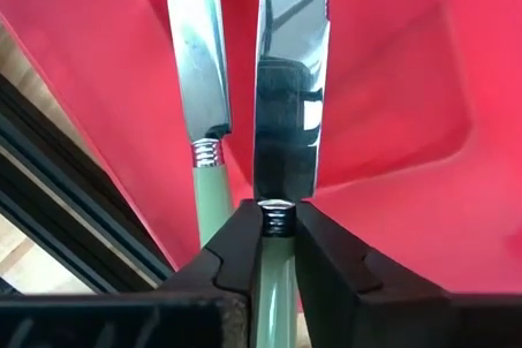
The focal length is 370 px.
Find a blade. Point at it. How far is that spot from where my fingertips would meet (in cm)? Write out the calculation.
Where the fingertips would meet: at (277, 216), depth ≈ 11.0 cm
Blade: at (294, 20), depth ≈ 9.6 cm
Forward = object depth - fingertip depth = 9.6 - 11.0 = -1.4 cm
Right of the fingertips ≈ 0.3 cm
Down from the fingertips ≈ -5.3 cm
Distance = √(forward² + right² + down²) = √((-1.4)² + 0.3² + (-5.3)²) = 5.5 cm
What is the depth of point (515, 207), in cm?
12.3
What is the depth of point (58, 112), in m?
0.21
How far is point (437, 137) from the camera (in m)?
0.16
